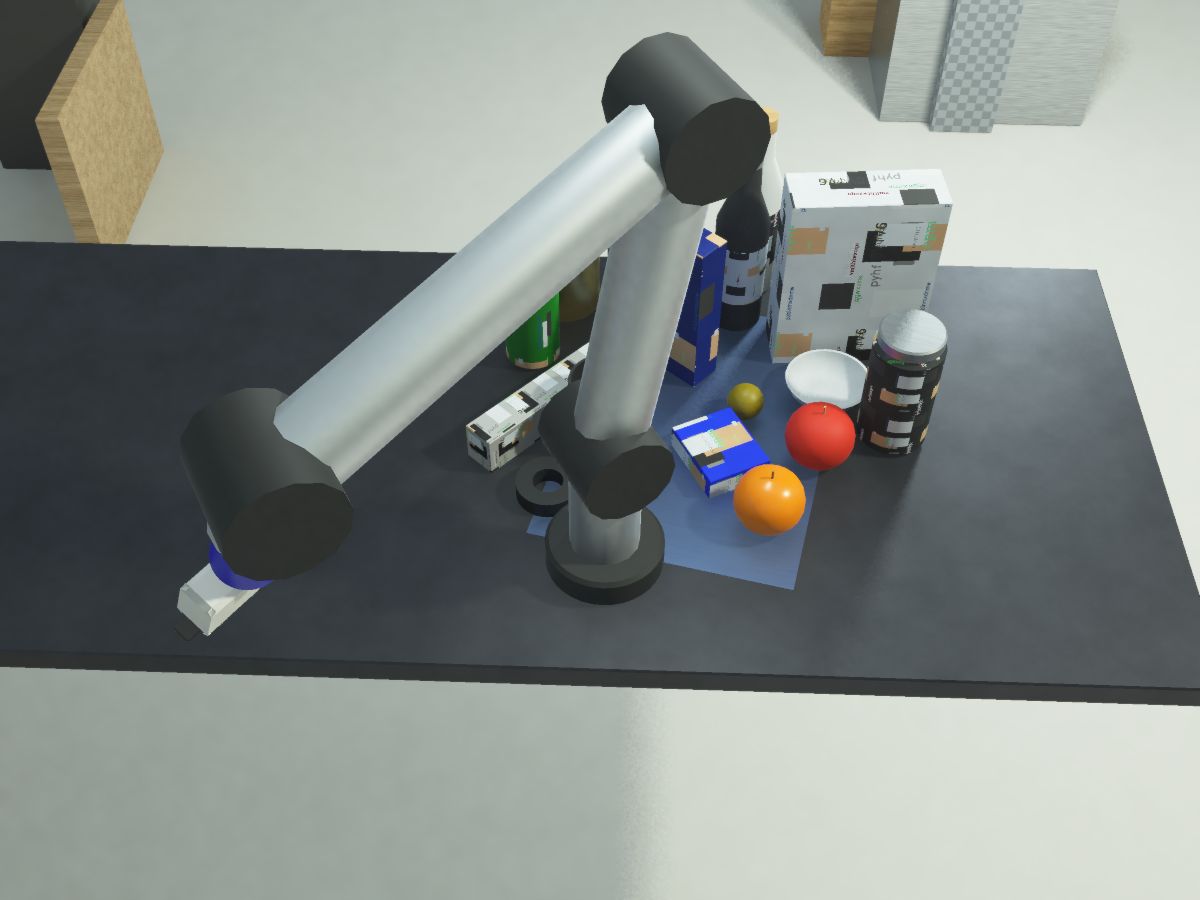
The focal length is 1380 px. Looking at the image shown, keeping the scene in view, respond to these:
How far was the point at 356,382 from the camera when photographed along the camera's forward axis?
3.033 feet

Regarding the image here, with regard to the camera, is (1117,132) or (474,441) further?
(1117,132)

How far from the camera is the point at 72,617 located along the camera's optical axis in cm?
132.6

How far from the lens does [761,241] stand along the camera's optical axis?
4.962 ft

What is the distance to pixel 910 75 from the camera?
10.535 feet

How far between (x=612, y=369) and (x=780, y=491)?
28.1 cm

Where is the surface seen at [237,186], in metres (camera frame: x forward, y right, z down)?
(3.128, -0.820, -0.596)

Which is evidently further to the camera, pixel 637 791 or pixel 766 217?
pixel 637 791

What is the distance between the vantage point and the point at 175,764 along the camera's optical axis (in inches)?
84.21

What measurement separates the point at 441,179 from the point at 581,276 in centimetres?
167.1

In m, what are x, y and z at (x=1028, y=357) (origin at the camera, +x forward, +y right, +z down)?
(1.574, 0.488, -0.105)

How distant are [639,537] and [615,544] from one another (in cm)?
4.6

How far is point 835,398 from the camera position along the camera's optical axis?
1.52 meters

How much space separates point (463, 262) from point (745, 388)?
585 millimetres

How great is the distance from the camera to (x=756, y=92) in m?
3.39

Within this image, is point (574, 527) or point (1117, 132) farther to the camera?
point (1117, 132)

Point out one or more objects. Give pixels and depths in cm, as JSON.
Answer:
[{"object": "bottle", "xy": [744, 253], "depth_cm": 151.6}]

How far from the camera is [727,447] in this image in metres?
1.44
